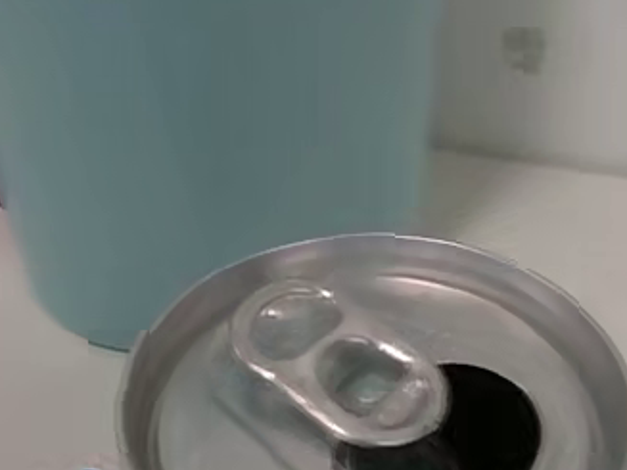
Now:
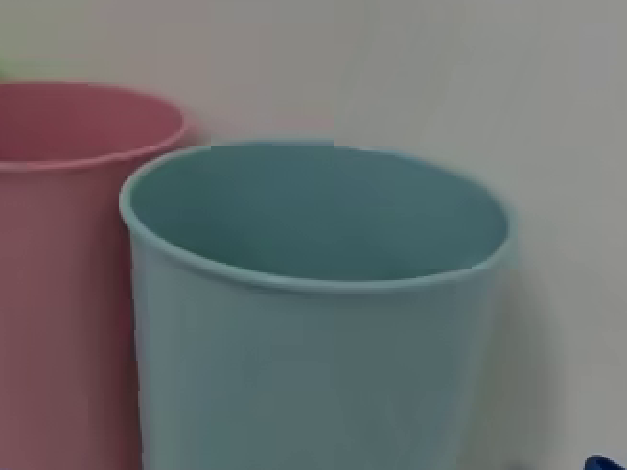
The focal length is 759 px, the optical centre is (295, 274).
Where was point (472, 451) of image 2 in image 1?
[458, 34]
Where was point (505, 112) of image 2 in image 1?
out of view
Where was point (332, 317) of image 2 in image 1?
out of view
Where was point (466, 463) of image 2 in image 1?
[452, 57]
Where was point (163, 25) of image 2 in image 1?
out of view
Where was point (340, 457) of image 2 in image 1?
out of view
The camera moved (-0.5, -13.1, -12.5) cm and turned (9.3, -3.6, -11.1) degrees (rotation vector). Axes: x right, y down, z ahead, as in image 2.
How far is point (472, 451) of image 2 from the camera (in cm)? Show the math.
In image 1: (458, 34)
Lens distortion: small
Without the rotation = (458, 34) rotated by (-9.3, 3.6, 11.1) degrees = (533, 200)
Parallax in y = 200 - 451 = -251 px
Pixels from centre = 200 - 274 = -74 px
Depth = (focal length · move down - pixels from centre · move ahead) / parallax = (759 · (-13.1) - (-74) · (-12.5)) / (-251) = (-9942.9 - 925) / (-251) = -10867.9 / (-251) = 43.3 cm
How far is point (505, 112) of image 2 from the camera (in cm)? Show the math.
In image 1: out of view, so can't triangulate
Depth ≈ 35.2 cm
